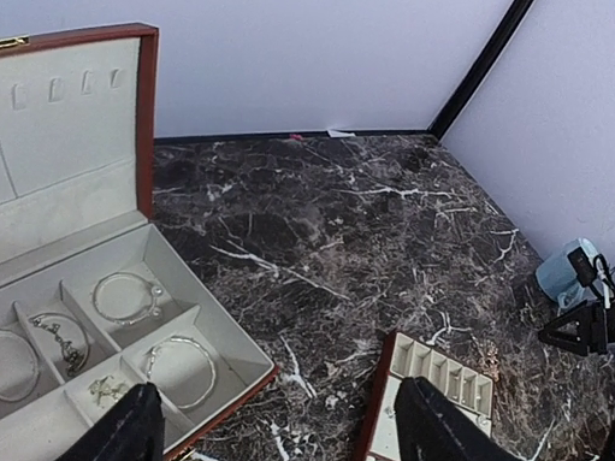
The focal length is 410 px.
### Are the fingertips left or right of the box located at (25, 131) from this viewpoint?
Right.

### Does moving the gripper forward 10 inches result in the fingertips passing the box located at (25, 131)?
Yes.

### To reach the box located at (25, 131), does the gripper need to move down or up in the image?
Up.

